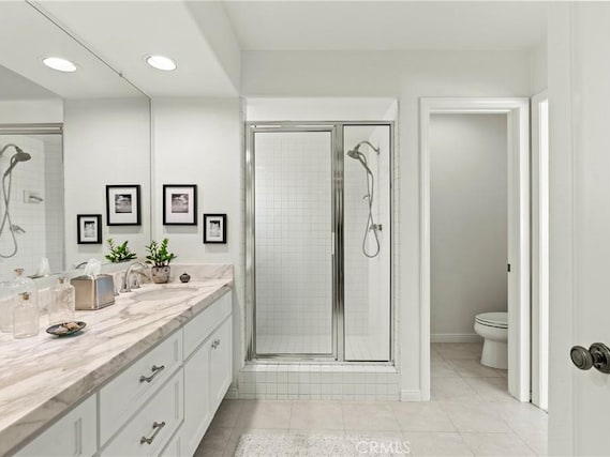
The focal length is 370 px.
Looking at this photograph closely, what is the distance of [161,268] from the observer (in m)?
2.53

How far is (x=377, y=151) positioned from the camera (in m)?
2.81

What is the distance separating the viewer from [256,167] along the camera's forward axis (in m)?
2.82

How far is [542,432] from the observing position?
2216 millimetres

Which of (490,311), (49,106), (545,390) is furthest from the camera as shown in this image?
(490,311)

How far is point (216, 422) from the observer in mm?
2342

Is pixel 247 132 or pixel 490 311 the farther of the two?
pixel 490 311

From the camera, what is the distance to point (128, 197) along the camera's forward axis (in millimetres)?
2435

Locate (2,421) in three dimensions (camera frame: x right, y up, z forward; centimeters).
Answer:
(-61, -39, 75)

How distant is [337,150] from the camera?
2.81 m

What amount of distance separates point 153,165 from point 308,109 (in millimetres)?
1282

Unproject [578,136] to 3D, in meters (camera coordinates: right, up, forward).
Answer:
(0.65, 0.22, 0.88)

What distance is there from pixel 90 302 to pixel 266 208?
1.39 metres

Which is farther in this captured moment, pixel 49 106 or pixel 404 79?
pixel 404 79

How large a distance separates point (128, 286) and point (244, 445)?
3.79 feet

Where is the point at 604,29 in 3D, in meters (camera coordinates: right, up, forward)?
(0.65, 0.43, 0.80)

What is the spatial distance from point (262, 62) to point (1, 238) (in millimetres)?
1946

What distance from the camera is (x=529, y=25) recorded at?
2348 millimetres

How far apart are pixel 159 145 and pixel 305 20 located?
51.7 inches

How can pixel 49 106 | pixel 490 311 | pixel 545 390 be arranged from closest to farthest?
pixel 49 106 → pixel 545 390 → pixel 490 311

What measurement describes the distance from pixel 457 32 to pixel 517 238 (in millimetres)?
1464

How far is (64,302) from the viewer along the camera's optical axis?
5.15 ft

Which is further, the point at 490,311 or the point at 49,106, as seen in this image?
the point at 490,311
